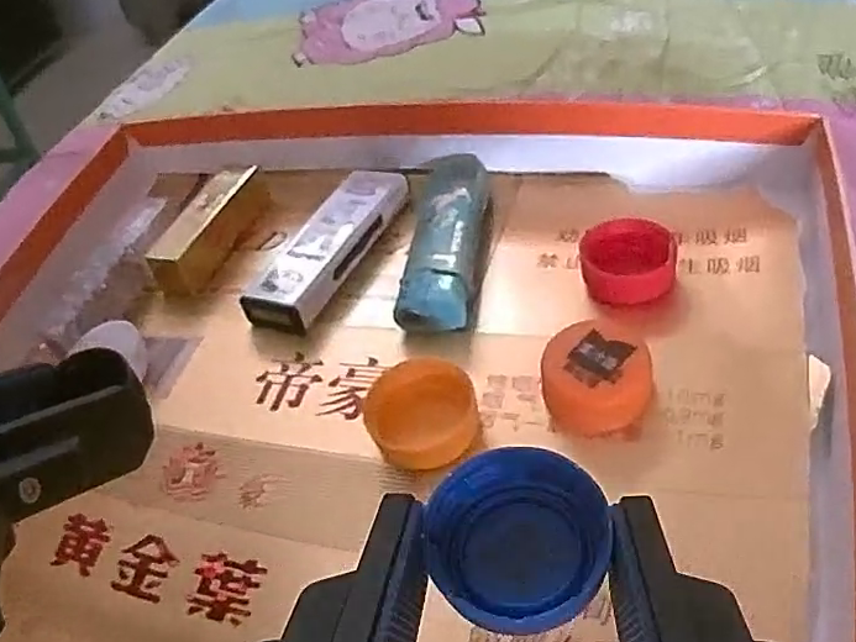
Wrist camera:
A scan reads the image's pixels row by row starting from the top. Which does it reach first, the red cap at (623, 257) or the orange cap at (595, 368)?
the red cap
If the camera's far clipping plane were pulled steadily inward, which of the red cap at (623, 257) or the blue cap at (520, 524) would get clipped first?
the red cap
If the gripper traveled in a straight line from the camera to each object, which trip would be longer, the red cap at (623, 257) or the blue cap at (520, 524)?
the red cap
